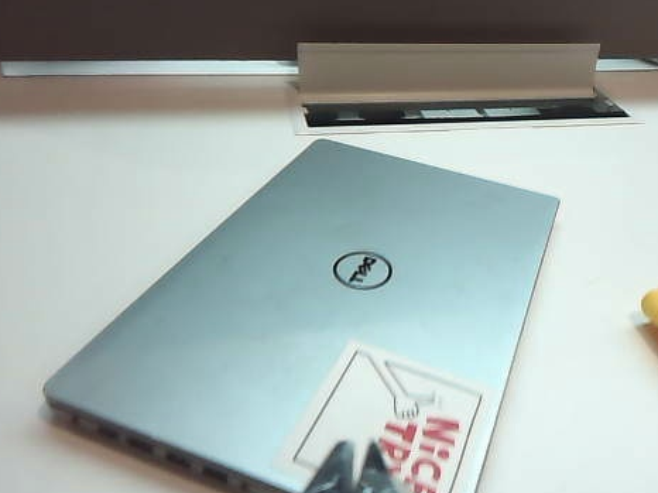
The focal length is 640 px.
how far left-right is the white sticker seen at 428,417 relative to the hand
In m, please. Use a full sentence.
Relative to the jaws, the side-to-side position of the white sticker seen at 428,417 is 0.012 meters to the right.
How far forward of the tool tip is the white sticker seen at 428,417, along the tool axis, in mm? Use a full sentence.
Along the gripper's pointing direction, the white sticker seen at 428,417 lies ahead of the fingertips by 182 millimeters.
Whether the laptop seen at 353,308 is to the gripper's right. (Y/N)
N
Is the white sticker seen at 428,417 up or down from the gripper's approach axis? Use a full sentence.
For pointing at the white sticker seen at 428,417, the required vertical shift in the gripper frame is down.
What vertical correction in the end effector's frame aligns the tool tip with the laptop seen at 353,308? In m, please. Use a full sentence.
The gripper's vertical error to the laptop seen at 353,308, expressed in its own frame, is 0.173 meters down.
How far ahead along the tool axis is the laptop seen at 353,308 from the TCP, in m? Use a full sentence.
Depth-wise, along the approach, the laptop seen at 353,308 lies in front of the fingers by 0.262 meters.
